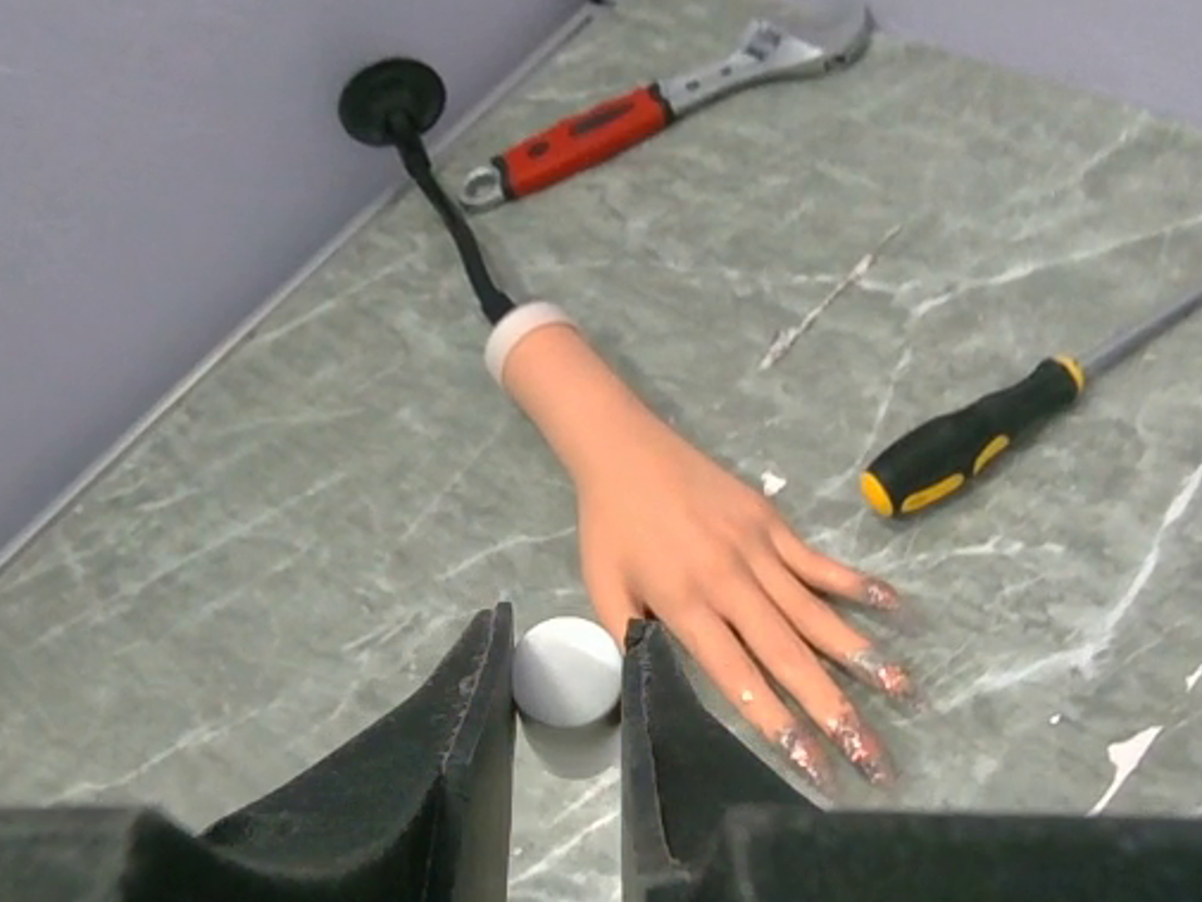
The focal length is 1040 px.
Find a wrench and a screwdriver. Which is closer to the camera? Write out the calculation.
Wrench: pixel (781, 51), depth ~ 59.3 cm
Screwdriver: pixel (948, 448), depth ~ 41.6 cm
Compare the depths: 41.6 < 59.3
Closer to the camera: screwdriver
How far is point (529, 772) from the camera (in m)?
0.428
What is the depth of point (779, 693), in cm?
40.2
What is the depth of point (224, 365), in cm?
61.4
